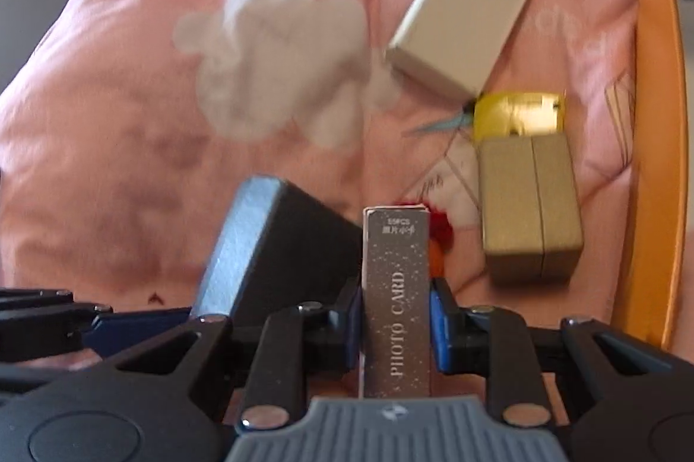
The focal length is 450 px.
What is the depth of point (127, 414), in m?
0.048
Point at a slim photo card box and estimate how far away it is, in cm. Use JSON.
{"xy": [396, 300], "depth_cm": 13.6}
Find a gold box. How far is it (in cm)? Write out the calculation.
Position in the image: (530, 211)
Edges: (481, 213), (579, 205)
Span in the image = √((579 - 481)² + (213 - 205)²) = 98 px
Physical span ≈ 4.4 cm
Depth = focal length × physical span / span in the image = 450 × 4.4 / 98 = 20.2 cm
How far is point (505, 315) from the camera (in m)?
0.099
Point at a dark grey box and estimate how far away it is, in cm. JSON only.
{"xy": [269, 252], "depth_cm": 16.4}
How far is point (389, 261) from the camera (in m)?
0.143
